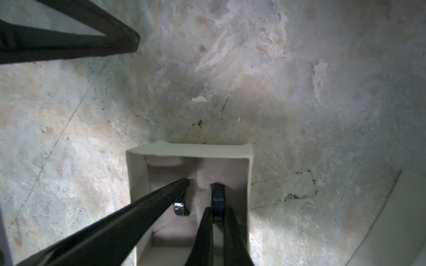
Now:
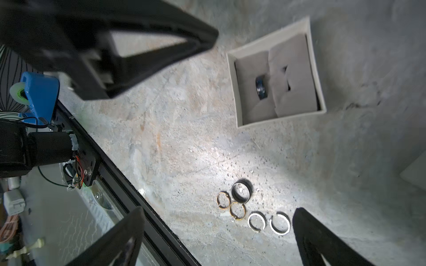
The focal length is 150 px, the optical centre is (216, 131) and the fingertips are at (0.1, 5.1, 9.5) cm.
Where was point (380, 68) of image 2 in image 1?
[311, 153]
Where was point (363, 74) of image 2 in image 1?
[295, 160]
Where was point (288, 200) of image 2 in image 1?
out of view
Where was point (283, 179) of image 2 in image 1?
out of view
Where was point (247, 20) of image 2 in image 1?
[144, 85]
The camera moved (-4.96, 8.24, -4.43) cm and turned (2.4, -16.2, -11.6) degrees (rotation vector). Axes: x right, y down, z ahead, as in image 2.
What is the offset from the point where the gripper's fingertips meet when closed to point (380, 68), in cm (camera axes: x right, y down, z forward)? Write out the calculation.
In image 1: (311, 153)
Lens distortion: small
With the camera's turn undone = (311, 153) rotated by (-2.4, 16.2, 11.6) degrees = (377, 195)
Parallax in y = 195 - 68 = 127 px
Pixels from centre = 195 - 131 = 64 px
Depth = (focal length * move down - pixels from centre * move ahead) / parallax = (150 * 8.24 - 64 * (-4.43)) / 127 = (1236 - (-283.52)) / 127 = 1519.52 / 127 = 12.0 cm
Right of the camera ≈ 13.2 cm
Down from the camera ≈ -4.7 cm
From the fingertips = (right, down, depth) - fingertips = (13.2, -4.7, 12.0) - (0.1, 5.1, 9.5) = (13.1, -9.8, 2.5) cm
Between the fingers? no
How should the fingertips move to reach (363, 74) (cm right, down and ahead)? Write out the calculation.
In image 1: (295, 160)
Lens distortion: small
With the camera's turn undone = (295, 160) rotated by (-2.4, 16.2, 11.6) degrees = (351, 198)
Parallax in y = 198 - 74 = 124 px
Pixels from centre = 198 - 131 = 67 px
Depth = (focal length * move down - pixels from centre * move ahead) / parallax = (150 * 8.24 - 67 * (-4.43)) / 124 = (1236 - (-296.81)) / 124 = 1532.81 / 124 = 12.4 cm
Right of the camera ≈ 12.2 cm
Down from the camera ≈ -4.4 cm
From the fingertips = (right, down, depth) - fingertips = (12.2, -4.4, 12.4) - (0.1, 5.1, 9.5) = (12.1, -9.5, 2.9) cm
Between the fingers? no
